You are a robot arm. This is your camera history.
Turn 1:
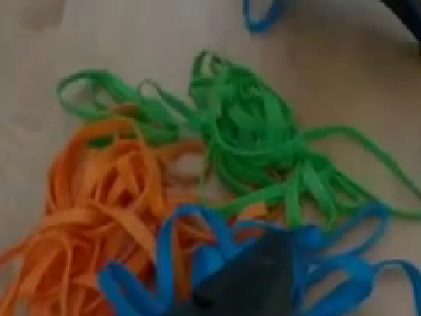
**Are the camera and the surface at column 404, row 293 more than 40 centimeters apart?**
No

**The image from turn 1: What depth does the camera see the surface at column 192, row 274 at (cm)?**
22.2

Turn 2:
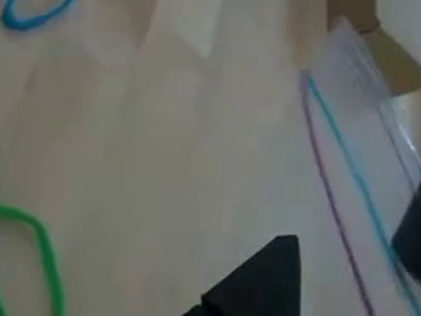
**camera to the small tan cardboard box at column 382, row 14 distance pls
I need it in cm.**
44.6

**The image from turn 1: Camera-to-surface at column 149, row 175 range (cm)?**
24.3

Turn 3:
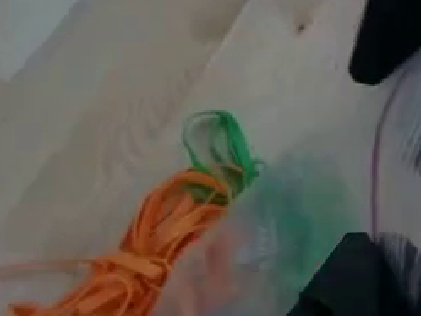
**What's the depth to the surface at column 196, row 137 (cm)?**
31.8

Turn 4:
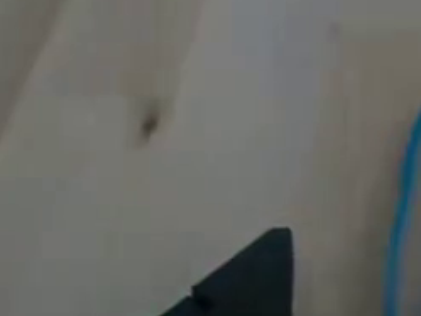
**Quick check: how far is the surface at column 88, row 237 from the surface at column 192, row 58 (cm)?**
6.3

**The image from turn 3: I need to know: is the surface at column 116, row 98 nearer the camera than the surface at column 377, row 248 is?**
No

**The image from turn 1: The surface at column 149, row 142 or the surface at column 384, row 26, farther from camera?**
surface at column 384, row 26

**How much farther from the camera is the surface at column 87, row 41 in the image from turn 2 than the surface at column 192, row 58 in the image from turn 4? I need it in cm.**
11.8

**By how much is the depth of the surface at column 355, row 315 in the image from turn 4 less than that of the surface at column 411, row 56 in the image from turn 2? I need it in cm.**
33.7

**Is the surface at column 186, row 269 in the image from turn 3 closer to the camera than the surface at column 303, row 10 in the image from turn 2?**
Yes

